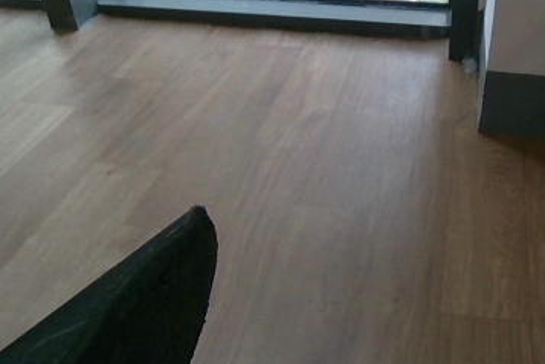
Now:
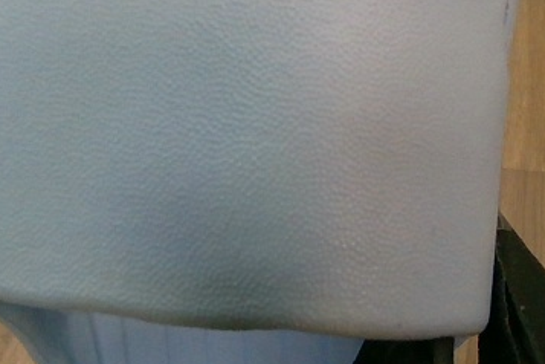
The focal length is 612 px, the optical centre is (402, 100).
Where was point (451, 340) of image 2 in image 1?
on the gripper
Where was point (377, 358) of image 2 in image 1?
on the gripper
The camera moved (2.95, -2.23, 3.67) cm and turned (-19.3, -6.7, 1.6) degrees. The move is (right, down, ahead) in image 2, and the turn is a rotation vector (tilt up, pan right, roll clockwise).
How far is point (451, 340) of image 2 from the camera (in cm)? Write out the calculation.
In image 1: it moves with the camera, so can't triangulate
Estimated depth: about 6.8 cm
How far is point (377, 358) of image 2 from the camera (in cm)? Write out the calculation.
In image 1: it moves with the camera, so can't triangulate
Estimated depth: about 6.4 cm
